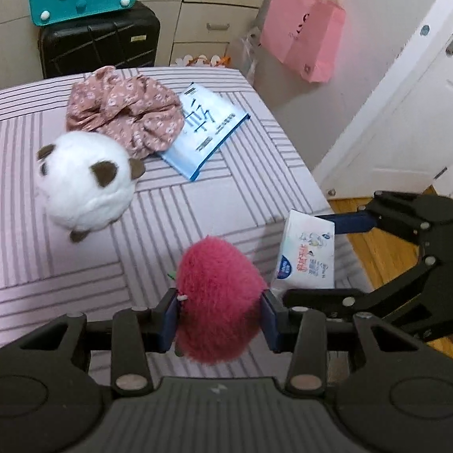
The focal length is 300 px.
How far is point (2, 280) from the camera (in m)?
0.18
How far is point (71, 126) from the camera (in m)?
0.23
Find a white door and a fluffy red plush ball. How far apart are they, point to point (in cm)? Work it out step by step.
White door: at (432, 100), depth ≈ 71.7 cm
Fluffy red plush ball: at (218, 295), depth ≈ 13.2 cm
Offset in the image plane ≈ 84.0 cm
Depth offset = 71.7 − 13.2 = 58.5 cm
Straight-line distance = √(offset in the image plane² + depth offset²) = √(84.0² + 58.5²) = 102.4 cm
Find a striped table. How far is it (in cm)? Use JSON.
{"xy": [54, 255], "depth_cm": 20.4}
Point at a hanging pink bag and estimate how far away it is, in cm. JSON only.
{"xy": [305, 40], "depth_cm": 73.4}
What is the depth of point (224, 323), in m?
0.13
